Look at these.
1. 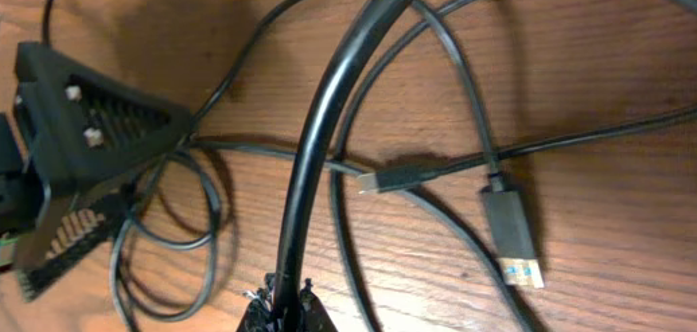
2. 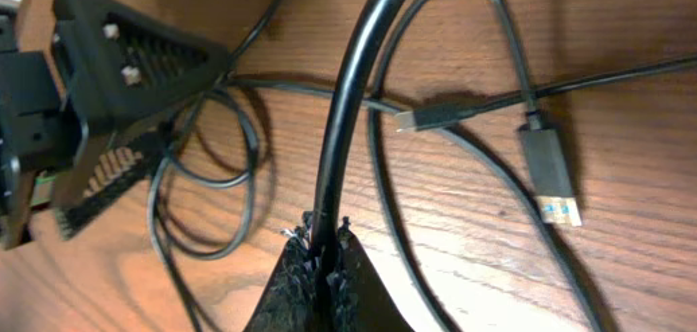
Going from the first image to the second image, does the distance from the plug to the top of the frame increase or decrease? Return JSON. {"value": "decrease"}
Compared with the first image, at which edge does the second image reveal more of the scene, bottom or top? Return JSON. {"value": "bottom"}
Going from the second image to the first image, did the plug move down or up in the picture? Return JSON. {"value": "down"}
